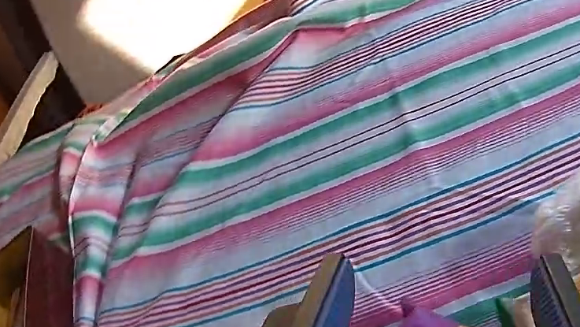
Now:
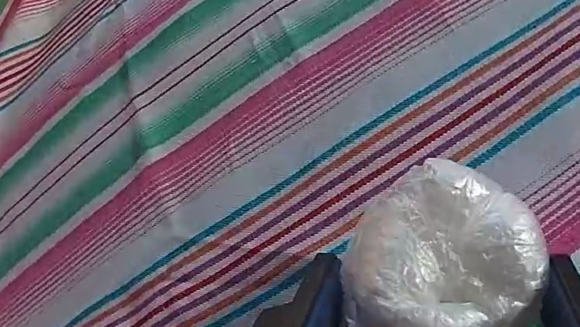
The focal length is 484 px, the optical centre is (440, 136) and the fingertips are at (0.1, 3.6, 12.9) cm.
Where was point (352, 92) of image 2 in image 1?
[550, 127]
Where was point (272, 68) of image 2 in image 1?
[503, 110]
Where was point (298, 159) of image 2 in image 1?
[519, 155]
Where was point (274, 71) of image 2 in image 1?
[504, 111]
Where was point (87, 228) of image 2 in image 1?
[355, 183]
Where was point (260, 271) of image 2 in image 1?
[492, 206]
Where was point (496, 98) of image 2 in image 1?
out of view
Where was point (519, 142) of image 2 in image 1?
out of view
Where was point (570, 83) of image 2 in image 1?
out of view
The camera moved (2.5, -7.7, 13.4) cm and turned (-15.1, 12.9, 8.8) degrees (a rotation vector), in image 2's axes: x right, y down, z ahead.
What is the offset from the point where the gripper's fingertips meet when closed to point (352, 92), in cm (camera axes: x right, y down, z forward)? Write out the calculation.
In image 1: (550, 127)
Lens distortion: small
Without the rotation = (550, 127) rotated by (15.1, -12.9, -8.8) degrees = (429, -11)
Disparity in y = -11 − 92 = -103 px
Pixels from centre = -11 − 136 = -147 px
Depth = (focal length × move down − pixels from centre × move ahead) / disparity = (484 × (-7.7) − (-147) × 13.4) / (-103) = (-3726.8 − (-1969.8)) / (-103) = -1757 / (-103) = 17.1 cm
Right of the camera = (x − centre x) × depth / focal length = (352 − 440) × 17.1 / 484 = -3.1 cm
Down from the camera = (y − centre y) × depth / focal length = (92 − 136) × 17.1 / 484 = -1.6 cm
From the fingertips = (right, down, depth) − fingertips = (-3.1, -1.6, 17.1) − (0.1, 3.6, 12.9) = (-3.2, -5.2, 4.2) cm
Between the fingers? no
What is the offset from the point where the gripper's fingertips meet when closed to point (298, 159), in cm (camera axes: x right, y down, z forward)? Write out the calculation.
In image 1: (519, 155)
Lens distortion: small
Without the rotation = (519, 155) rotated by (15.1, -12.9, -8.8) degrees = (402, 22)
Disparity in y = 22 − 159 = -137 px
Pixels from centre = 22 − 136 = -114 px
Depth = (focal length × move down − pixels from centre × move ahead) / disparity = (484 × (-7.7) − (-114) × 13.4) / (-137) = (-3726.8 − (-1527.6)) / (-137) = -2199.2 / (-137) = 16.1 cm
Right of the camera ≈ -4.9 cm
Down from the camera ≈ 0.8 cm
From the fingertips = (right, down, depth) − fingertips = (-4.9, 0.8, 16.1) − (0.1, 3.6, 12.9) = (-5.0, -2.8, 3.2) cm
Between the fingers? no
